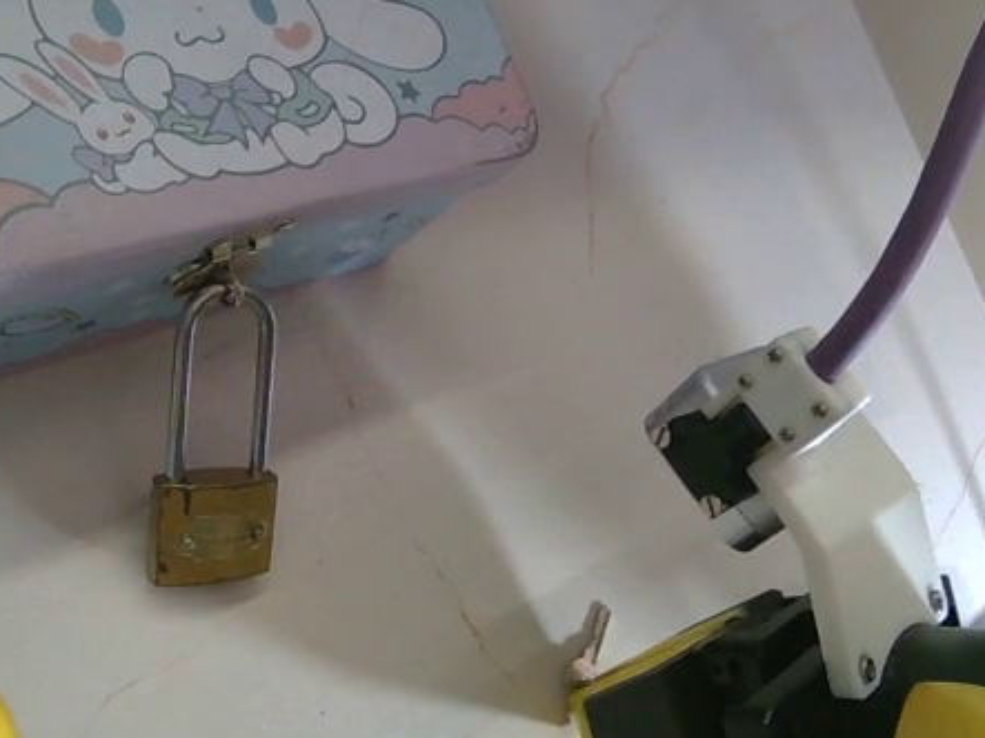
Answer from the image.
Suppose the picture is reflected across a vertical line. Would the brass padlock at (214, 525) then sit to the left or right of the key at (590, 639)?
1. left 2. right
2. right
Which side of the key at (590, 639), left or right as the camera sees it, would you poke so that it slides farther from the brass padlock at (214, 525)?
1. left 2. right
1. left
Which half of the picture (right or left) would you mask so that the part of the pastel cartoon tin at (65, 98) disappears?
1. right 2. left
2. left
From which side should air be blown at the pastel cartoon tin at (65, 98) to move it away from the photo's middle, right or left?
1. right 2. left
1. right
